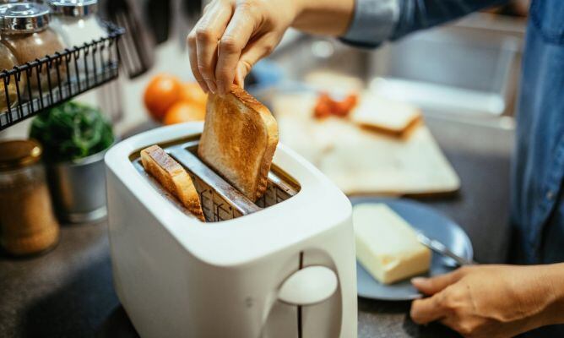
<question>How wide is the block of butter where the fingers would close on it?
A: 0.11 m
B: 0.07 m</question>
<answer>B</answer>
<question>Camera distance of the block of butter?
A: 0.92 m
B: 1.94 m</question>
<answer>A</answer>
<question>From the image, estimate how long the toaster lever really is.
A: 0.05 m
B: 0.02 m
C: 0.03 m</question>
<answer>A</answer>
